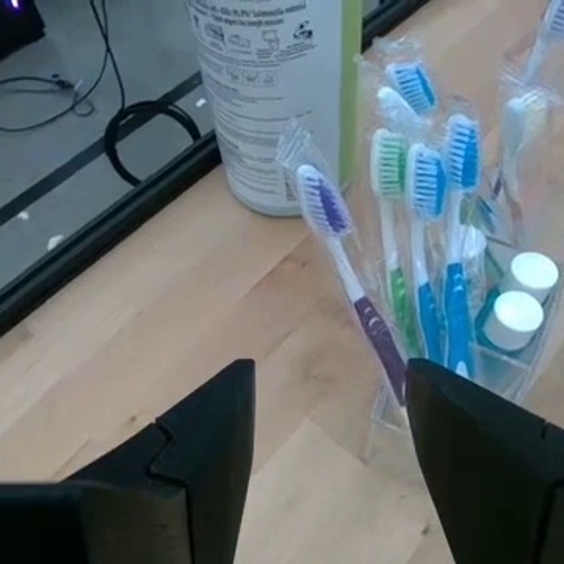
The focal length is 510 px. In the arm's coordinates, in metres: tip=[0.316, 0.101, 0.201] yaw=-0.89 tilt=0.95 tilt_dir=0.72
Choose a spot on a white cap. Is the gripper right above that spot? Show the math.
White cap: at (516, 320)
Where the gripper would land: (319, 532)
Gap right in the image ≈ 0.093 m
Gap up in the image ≈ 0.073 m
Image right, in the arm's axes = (cos(yaw), sin(yaw)) = (cos(-0.89), sin(-0.89)) = (0.629, -0.777)
Image up, in the arm's axes = (-sin(yaw), cos(yaw)) = (0.777, 0.629)
Move = gap right * image right + gap up * image up = 0.093 * (0.629, -0.777) + 0.073 * (0.777, 0.629) = (0.115, -0.026) m
Target = tip + move = (0.316, 0.101) + (0.115, -0.026) = (0.431, 0.075) m
Length of the move = sqrt(0.115^2 + (-0.026)^2) = 0.118 m
Lined up (within 0.02 m)? 0.118 >= 0.02, so no
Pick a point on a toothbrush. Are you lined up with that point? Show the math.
Toothbrush: at (328, 213)
Where the gripper would land: (319, 532)
Gap right in the image ≈ 0.005 m
Gap up in the image ≈ 0.091 m
Image right, in the arm's axes = (cos(yaw), sin(yaw)) = (cos(-0.89), sin(-0.89)) = (0.629, -0.777)
Image up, in the arm's axes = (-sin(yaw), cos(yaw)) = (0.777, 0.629)
Move = gap right * image right + gap up * image up = 0.005 * (0.629, -0.777) + 0.091 * (0.777, 0.629) = (0.074, 0.053) m
Target = tip + move = (0.316, 0.101) + (0.074, 0.053) = (0.390, 0.154) m
Length of the move = sqrt(0.074^2 + 0.053^2) = 0.091 m
Lined up (within 0.02 m)? 0.091 >= 0.02, so no
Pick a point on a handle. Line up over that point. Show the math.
Handle: at (373, 323)
Where the gripper would land: (319, 532)
Gap right in the image ≈ 0.026 m
Gap up in the image ≈ 0.070 m
Image right, in the arm's axes = (cos(yaw), sin(yaw)) = (cos(-0.89), sin(-0.89)) = (0.629, -0.777)
Image up, in the arm's axes = (-sin(yaw), cos(yaw)) = (0.777, 0.629)
Move = gap right * image right + gap up * image up = 0.026 * (0.629, -0.777) + 0.070 * (0.777, 0.629) = (0.071, 0.024) m
Target = tip + move = (0.316, 0.101) + (0.071, 0.024) = (0.387, 0.125) m
Length of the move = sqrt(0.071^2 + 0.024^2) = 0.075 m
Lined up already (within 0.02 m)? 0.075 >= 0.02, so no
